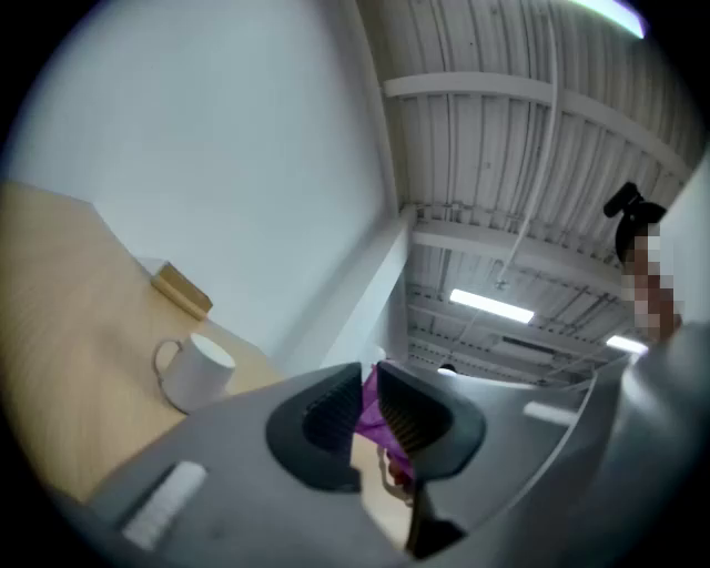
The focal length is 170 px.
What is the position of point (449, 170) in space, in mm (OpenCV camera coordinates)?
(829, -1050, 1300)

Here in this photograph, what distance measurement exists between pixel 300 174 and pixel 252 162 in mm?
258

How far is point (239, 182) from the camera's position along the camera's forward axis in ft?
1.726

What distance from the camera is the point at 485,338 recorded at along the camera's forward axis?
2806 mm

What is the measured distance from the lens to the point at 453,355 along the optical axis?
3.480 meters

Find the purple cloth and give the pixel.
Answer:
(373, 419)

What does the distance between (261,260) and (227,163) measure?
0.439 m

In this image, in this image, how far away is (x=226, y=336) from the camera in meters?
0.529

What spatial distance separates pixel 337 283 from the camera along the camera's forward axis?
122.7 cm

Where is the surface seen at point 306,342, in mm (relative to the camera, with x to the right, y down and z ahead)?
(-358, 398, 1003)

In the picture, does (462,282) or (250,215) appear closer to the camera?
(250,215)

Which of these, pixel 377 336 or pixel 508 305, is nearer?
pixel 508 305

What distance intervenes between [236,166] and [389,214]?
1422 millimetres

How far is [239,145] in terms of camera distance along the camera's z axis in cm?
46.5

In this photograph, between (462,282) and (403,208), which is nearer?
(403,208)

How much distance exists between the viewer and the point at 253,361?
1.666 ft

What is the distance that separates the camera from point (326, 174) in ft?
2.906

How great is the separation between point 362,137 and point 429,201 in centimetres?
99.5
